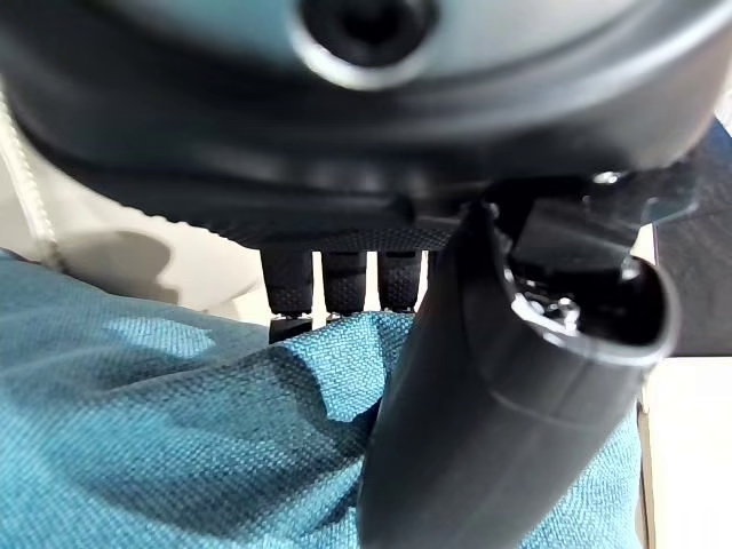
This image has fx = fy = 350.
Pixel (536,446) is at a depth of 6 cm.
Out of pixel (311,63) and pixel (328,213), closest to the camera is pixel (311,63).
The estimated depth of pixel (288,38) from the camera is 4 cm.
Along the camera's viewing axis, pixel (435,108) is 5 cm out.
